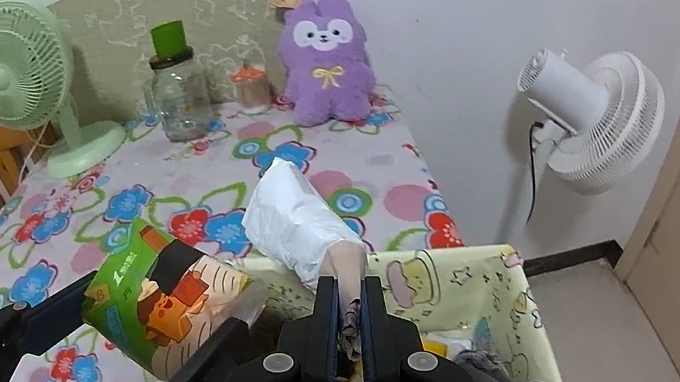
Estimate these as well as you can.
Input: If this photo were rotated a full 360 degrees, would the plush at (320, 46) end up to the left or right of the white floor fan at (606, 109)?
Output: Left.
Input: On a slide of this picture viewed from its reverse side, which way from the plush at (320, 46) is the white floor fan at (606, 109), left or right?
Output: Left.
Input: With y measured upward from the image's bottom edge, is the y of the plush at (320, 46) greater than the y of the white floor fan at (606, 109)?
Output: Yes.
